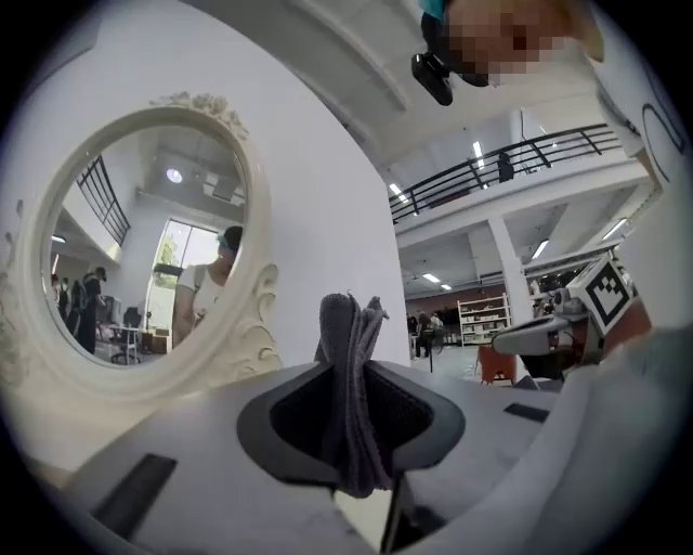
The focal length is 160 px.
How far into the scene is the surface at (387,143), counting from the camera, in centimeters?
I'd estimate 366.0cm.
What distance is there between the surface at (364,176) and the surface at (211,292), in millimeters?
They're about 966mm apart.
